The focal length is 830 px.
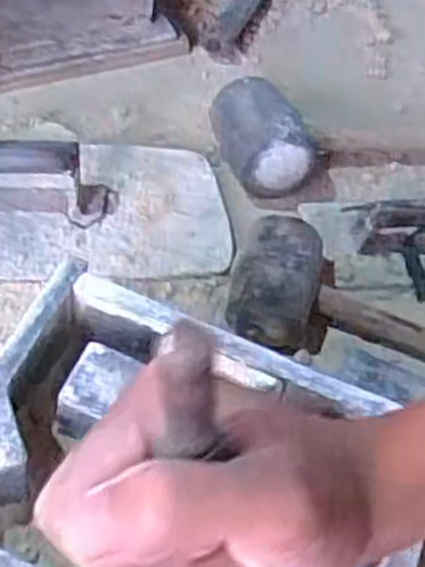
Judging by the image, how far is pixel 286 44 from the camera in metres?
0.84

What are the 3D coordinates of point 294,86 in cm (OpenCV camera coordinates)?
(7.8, -18.7, 79.0)

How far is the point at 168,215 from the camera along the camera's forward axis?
0.67m

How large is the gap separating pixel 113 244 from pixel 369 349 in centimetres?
20.9

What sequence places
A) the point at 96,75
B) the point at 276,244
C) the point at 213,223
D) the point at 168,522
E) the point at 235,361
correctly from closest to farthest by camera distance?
the point at 168,522 → the point at 235,361 → the point at 276,244 → the point at 213,223 → the point at 96,75

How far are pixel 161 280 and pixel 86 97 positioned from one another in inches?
8.23

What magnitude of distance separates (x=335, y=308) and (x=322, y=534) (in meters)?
0.41

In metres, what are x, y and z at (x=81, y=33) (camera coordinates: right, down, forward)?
(-0.121, -0.231, 0.749)

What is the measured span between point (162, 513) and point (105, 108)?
57.6 cm

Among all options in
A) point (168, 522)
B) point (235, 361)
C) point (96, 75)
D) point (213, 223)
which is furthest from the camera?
point (96, 75)

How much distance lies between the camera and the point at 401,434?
10.98 inches

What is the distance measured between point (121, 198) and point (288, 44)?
11.27 inches

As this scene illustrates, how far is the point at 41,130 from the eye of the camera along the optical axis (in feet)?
2.32

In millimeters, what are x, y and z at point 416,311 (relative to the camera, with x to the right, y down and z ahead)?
(161, 21, 684)

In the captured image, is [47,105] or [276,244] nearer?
[276,244]

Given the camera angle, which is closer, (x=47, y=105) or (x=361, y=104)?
(x=47, y=105)

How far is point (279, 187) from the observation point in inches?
26.67

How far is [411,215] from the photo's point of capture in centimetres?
66.4

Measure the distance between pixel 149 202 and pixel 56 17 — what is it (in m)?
0.20

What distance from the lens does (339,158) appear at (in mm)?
754

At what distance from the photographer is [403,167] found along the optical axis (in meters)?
0.77

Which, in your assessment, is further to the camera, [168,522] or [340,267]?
[340,267]

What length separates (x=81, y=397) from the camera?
0.43 meters
